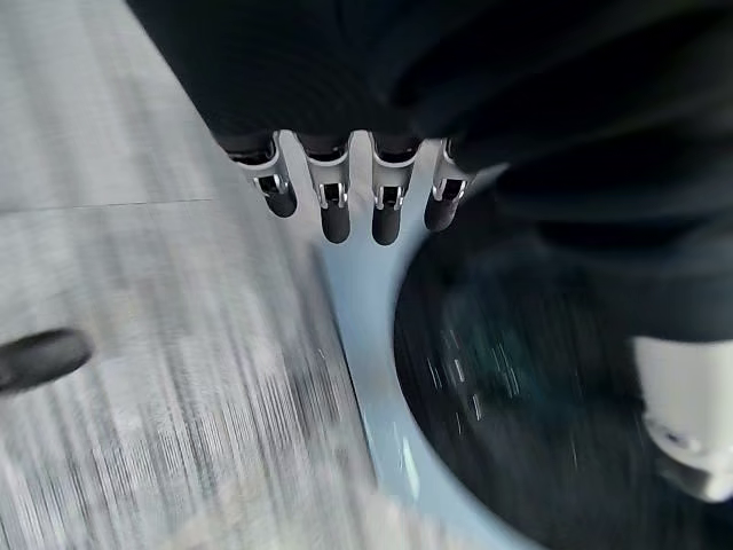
Q1. Which is closest to the camera between the point at 392,55 and the point at 166,296?
A1. the point at 392,55

Q2. Tell me which of the point at 184,61 and the point at 275,324 sits nearer to the lens.
A2. the point at 184,61

Q3. Which has the lower depth value, the point at 527,252 or the point at 364,340?
A3. the point at 527,252

Q4. Estimate the distance between the camera and the point at 257,469. Answer in inches.
A4. 22.4 inches

